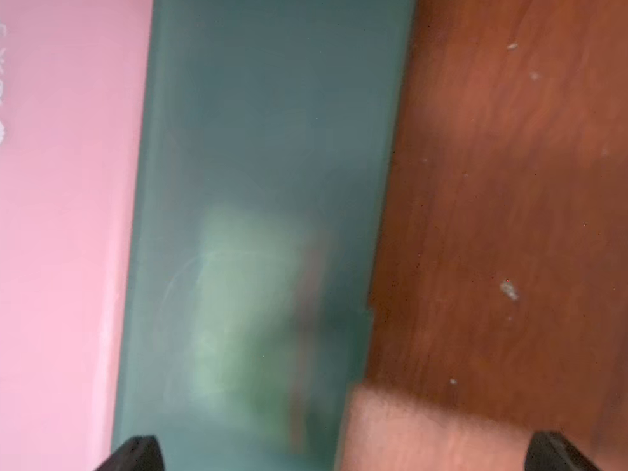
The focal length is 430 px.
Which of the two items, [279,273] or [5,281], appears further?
[5,281]

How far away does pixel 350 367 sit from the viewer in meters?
0.114

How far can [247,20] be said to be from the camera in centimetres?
11.0

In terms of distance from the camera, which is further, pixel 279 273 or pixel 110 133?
pixel 110 133

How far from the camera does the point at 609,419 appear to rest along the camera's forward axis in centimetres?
11.7

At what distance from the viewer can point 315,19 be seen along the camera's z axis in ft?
0.345

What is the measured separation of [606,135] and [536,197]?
23 mm

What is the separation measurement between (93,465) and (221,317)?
7.5 centimetres

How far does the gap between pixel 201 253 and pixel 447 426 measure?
8.8 cm

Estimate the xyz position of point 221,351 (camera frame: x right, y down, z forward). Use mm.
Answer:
(-25, 30, 124)

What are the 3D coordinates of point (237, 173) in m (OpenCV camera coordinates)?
(-0.020, -0.016, 0.117)

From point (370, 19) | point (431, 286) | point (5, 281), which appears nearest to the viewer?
point (370, 19)

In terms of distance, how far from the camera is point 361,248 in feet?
0.362

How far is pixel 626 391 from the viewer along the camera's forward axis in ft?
0.377

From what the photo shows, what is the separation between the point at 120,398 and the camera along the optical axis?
14.0cm

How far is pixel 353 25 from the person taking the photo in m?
0.102

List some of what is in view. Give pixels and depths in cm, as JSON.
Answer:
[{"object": "green case", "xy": [271, 141], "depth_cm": 11.3}]

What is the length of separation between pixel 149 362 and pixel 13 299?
5.9 cm
